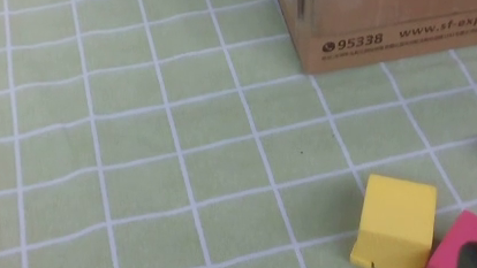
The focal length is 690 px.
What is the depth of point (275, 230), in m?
0.41
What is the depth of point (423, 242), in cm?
35.8
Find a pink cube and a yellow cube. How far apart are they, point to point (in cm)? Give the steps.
Pink cube: at (470, 228), depth ≈ 35.9 cm
Yellow cube: at (393, 244), depth ≈ 36.4 cm
Difference across the image ≈ 3.9 cm
Depth difference = 36.4 - 35.9 = 0.5 cm
Straight-line distance = √(difference across the image² + depth difference²) = √(3.9² + 0.5²) = 3.9 cm
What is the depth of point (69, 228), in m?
0.41
